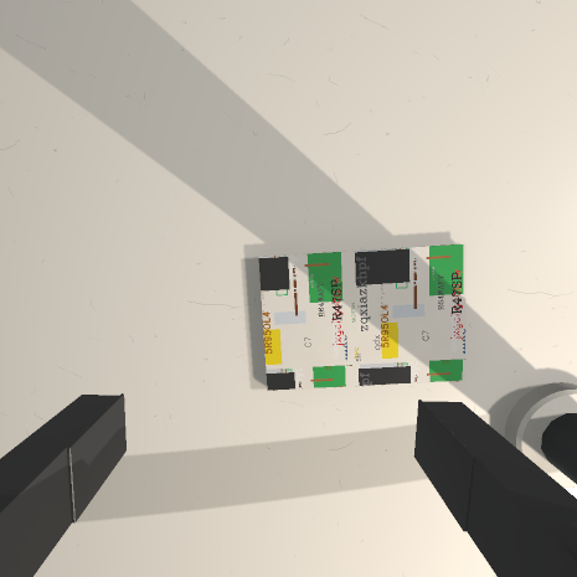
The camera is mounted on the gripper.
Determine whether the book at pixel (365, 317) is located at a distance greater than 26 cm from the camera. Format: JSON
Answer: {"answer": true}
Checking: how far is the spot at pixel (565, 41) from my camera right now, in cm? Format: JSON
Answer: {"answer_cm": 32.6}
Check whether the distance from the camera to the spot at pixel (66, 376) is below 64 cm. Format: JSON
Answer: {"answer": true}
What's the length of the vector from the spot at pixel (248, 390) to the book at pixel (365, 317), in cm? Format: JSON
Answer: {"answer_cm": 12.2}
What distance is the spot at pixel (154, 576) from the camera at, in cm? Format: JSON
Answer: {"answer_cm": 36.5}
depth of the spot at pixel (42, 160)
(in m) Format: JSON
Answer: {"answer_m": 0.323}
